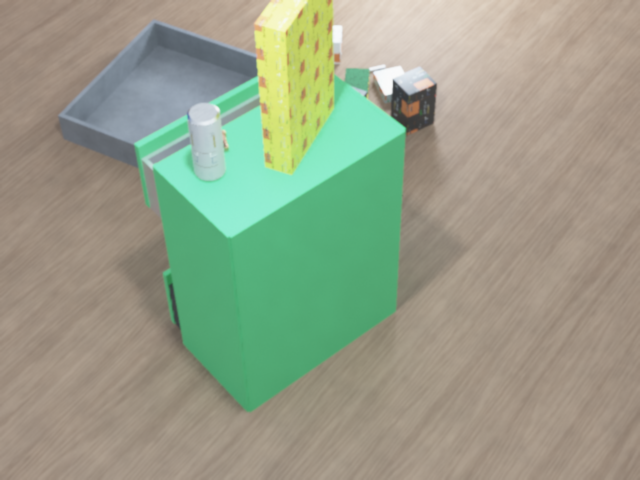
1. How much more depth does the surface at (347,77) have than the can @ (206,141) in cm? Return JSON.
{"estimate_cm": 95}
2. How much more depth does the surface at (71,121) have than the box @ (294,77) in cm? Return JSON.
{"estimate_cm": 87}
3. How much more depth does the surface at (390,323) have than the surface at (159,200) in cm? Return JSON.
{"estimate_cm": 35}
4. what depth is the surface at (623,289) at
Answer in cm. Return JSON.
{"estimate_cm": 244}
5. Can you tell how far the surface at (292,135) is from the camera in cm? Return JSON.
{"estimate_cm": 190}
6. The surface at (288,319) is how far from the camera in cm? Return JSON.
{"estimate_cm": 214}
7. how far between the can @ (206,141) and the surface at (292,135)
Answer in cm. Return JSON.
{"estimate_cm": 14}
